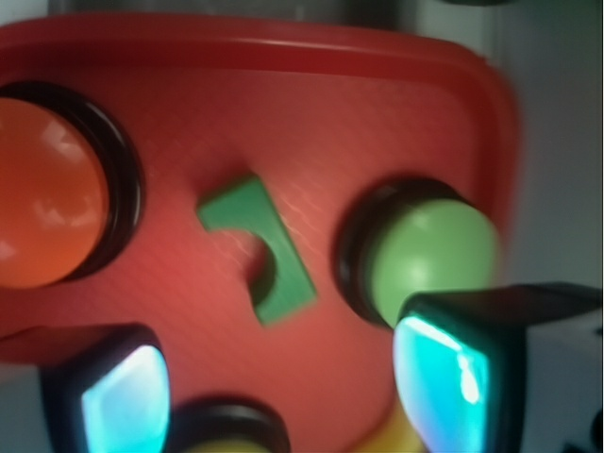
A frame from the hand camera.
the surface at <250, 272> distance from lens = 0.162 metres
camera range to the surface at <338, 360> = 0.190 metres
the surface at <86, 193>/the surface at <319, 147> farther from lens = The surface at <319, 147>
